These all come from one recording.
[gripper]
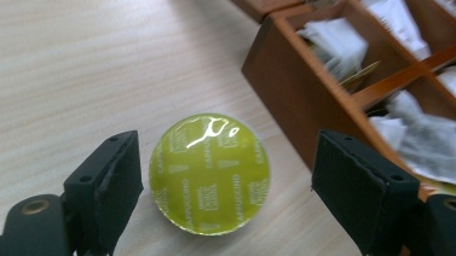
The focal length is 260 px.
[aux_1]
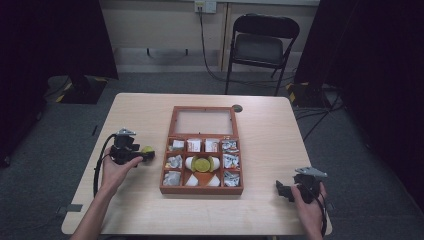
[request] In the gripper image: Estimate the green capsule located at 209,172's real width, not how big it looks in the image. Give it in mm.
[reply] Around 45 mm
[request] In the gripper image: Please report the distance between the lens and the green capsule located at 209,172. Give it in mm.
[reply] Around 108 mm
